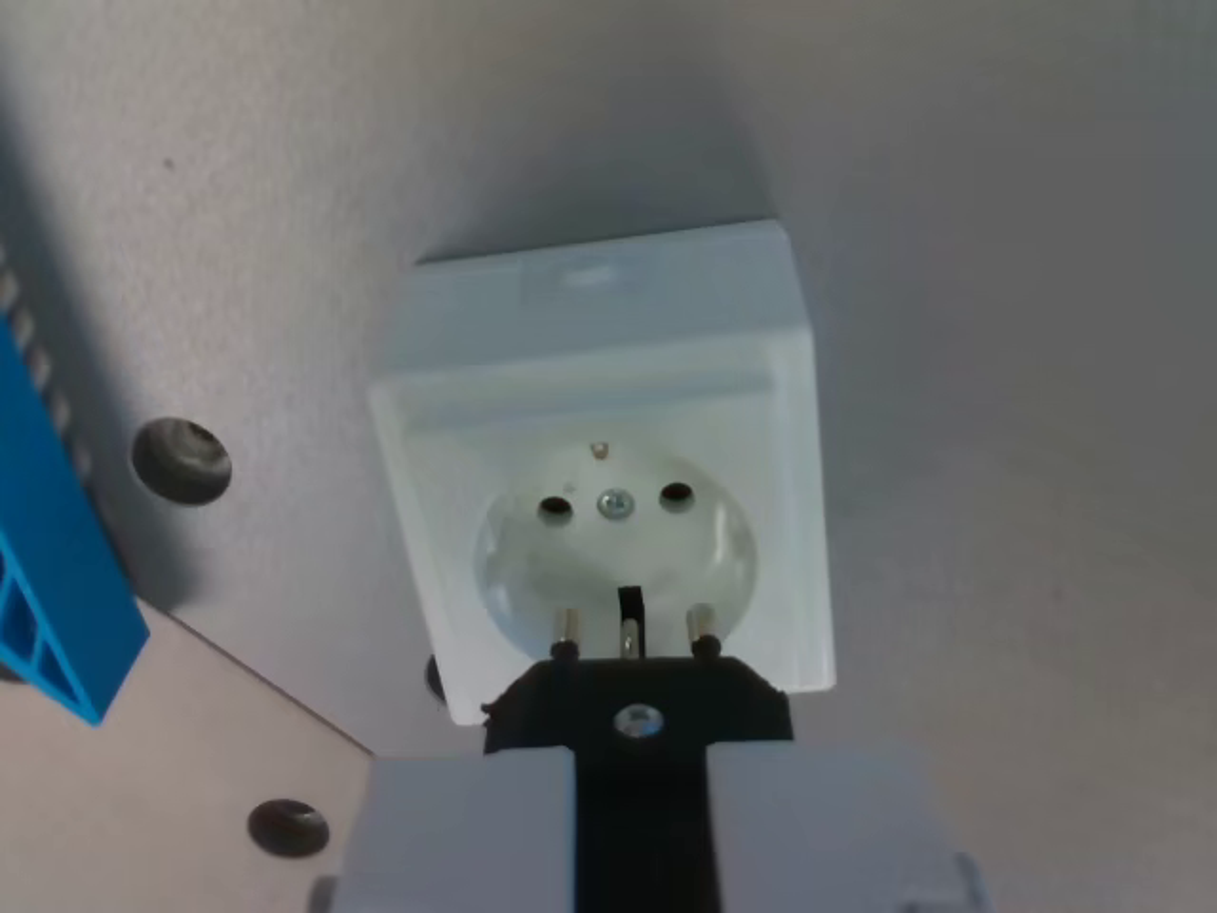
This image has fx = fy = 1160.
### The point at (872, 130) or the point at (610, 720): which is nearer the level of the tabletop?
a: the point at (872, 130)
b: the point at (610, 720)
a

